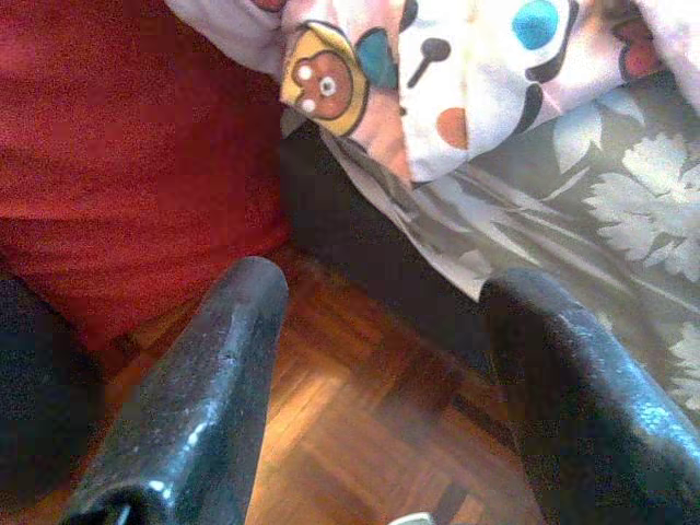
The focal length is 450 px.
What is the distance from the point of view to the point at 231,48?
1.230 feet

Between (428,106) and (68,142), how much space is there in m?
0.318

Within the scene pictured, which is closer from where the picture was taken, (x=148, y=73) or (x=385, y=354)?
(x=148, y=73)

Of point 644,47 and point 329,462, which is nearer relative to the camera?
point 644,47

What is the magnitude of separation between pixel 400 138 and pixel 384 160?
0.82 inches

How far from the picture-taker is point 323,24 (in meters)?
0.308

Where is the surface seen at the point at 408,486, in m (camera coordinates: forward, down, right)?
(0.527, 0.267, 0.069)

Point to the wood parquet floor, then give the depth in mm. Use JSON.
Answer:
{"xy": [351, 436], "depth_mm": 556}

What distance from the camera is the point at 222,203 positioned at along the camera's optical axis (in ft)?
1.840

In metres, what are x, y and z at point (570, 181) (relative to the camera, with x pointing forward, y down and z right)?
(0.297, -0.055, 0.148)

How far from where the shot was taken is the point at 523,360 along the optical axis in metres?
0.081

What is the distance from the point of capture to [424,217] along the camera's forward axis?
0.406m

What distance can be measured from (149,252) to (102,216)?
0.077 meters

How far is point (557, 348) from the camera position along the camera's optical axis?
69 millimetres

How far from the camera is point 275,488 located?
0.534 metres

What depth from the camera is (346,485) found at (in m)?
0.530

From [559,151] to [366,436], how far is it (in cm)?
41.2

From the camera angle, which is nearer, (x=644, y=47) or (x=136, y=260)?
(x=644, y=47)
